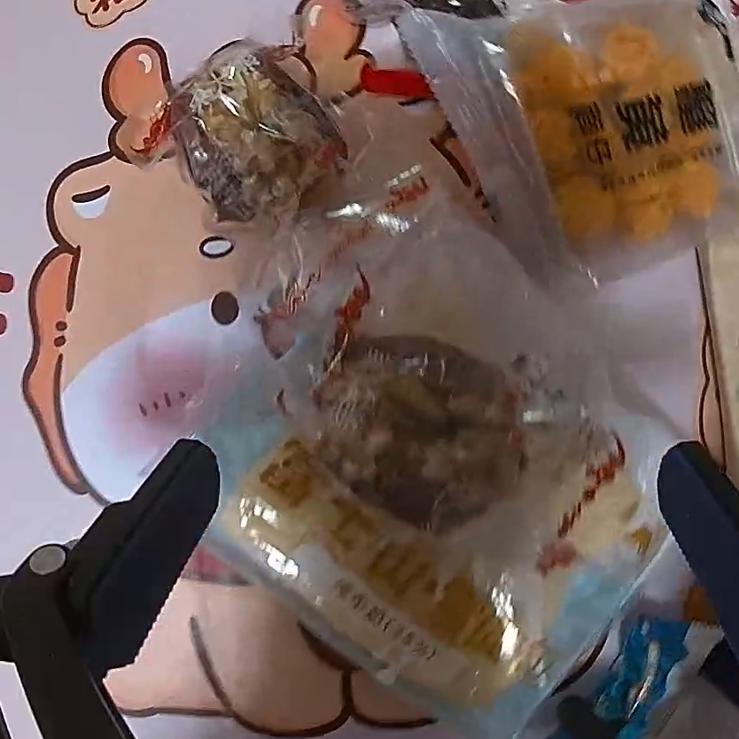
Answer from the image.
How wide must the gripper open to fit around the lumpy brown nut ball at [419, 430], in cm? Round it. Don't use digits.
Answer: six centimetres
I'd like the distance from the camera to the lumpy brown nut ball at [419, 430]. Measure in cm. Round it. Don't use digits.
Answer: fourteen centimetres
